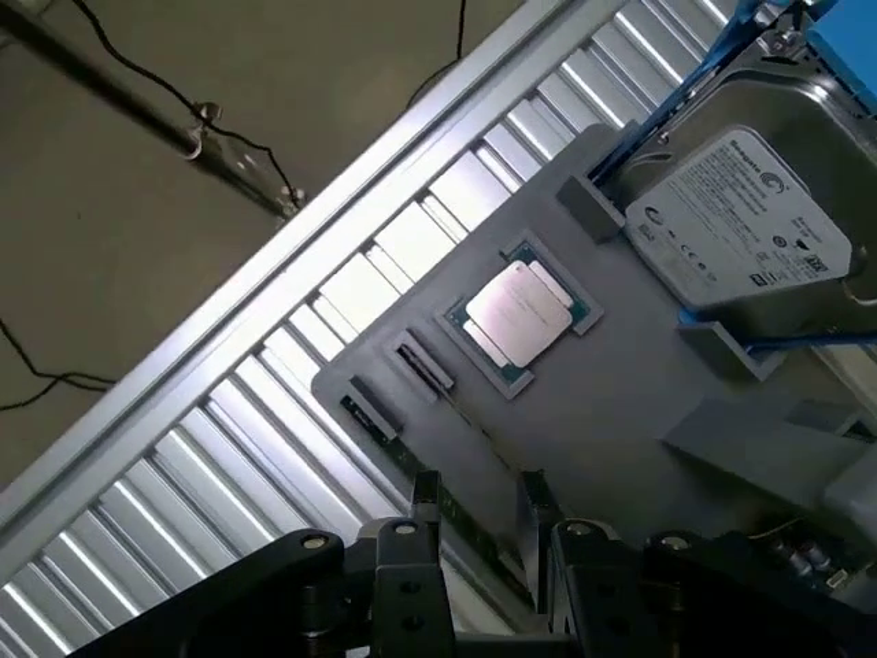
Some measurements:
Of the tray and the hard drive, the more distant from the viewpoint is the tray.
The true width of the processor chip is forty-four millimetres.
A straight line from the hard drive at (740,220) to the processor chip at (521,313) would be one hundred four millimetres long.
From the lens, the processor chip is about two hundred sixty-three millimetres away.
